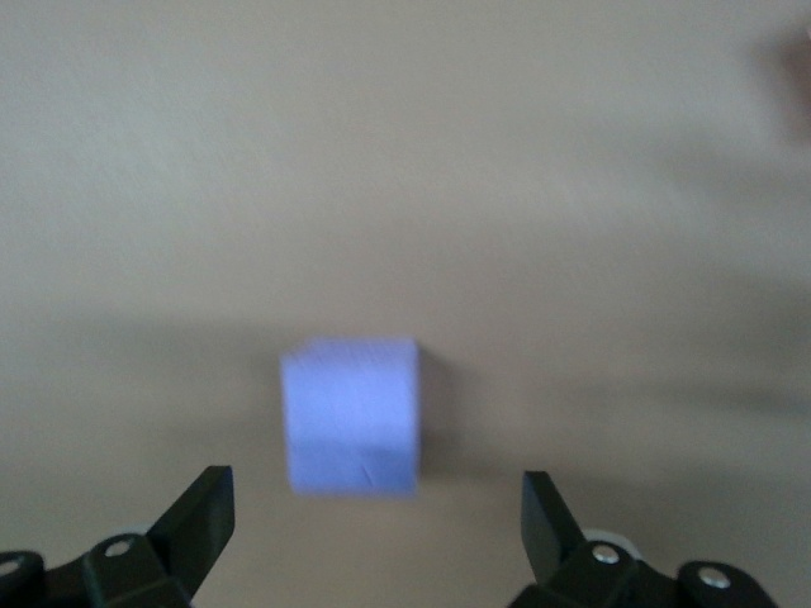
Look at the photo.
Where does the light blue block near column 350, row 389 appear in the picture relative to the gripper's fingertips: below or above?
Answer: The light blue block near column 350, row 389 appears above the gripper's fingertips in the picture.
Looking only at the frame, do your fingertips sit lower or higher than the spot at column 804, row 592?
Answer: In the frame, the fingertips appear higher than the spot at column 804, row 592.
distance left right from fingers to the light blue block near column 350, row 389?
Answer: From here, 0.016 m left.
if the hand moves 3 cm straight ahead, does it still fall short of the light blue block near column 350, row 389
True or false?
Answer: True
